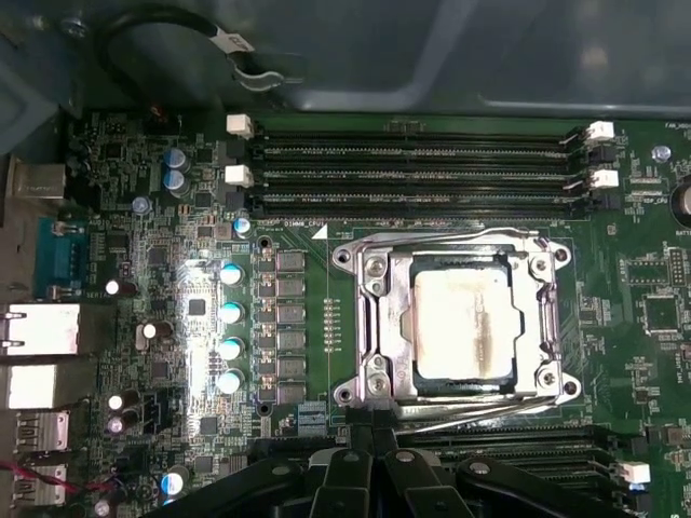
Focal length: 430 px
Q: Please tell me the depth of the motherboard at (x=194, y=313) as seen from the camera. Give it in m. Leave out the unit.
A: 0.172
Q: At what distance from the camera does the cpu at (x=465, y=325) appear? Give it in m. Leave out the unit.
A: 0.171
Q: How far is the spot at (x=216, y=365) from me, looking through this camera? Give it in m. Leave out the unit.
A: 0.170
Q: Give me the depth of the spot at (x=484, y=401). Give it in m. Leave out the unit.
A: 0.173
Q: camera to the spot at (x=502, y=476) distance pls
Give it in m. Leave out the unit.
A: 0.102
